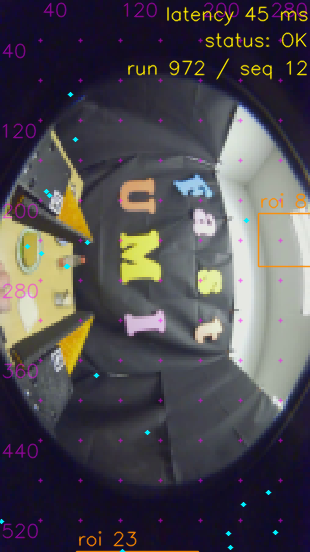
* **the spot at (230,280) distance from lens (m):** 0.974
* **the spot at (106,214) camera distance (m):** 0.910
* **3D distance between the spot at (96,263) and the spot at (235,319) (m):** 1.384
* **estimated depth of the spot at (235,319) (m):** 0.981
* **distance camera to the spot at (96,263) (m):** 0.916
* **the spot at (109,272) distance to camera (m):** 0.933
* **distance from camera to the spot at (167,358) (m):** 0.916
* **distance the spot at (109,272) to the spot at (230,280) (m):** 1.098
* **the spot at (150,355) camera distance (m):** 0.912
